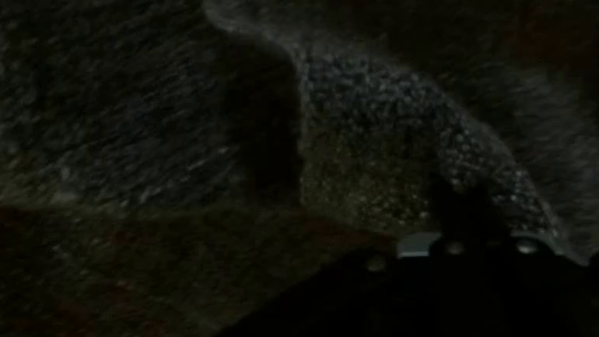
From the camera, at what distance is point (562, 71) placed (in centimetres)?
21.8

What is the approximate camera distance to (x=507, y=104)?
0.219m

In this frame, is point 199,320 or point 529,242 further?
point 199,320

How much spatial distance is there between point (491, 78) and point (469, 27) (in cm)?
2.2

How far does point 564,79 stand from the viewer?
21.9 centimetres

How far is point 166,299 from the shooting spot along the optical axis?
23.9 cm

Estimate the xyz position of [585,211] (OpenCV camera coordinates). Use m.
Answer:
(0.123, 0.019, 0.235)

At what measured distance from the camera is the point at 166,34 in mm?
202

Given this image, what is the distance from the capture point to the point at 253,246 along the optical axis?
23.4cm

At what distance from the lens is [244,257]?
23.5 centimetres

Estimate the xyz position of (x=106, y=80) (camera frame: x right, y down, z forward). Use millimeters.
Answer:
(-65, -30, 202)

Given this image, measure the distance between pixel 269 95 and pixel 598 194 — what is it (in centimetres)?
14.6

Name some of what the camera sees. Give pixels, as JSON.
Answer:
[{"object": "cloth", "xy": [370, 142]}]

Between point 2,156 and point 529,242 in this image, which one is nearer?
point 529,242

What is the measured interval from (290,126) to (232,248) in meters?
0.056

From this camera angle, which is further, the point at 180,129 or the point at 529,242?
the point at 180,129

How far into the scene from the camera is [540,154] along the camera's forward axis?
0.742 ft
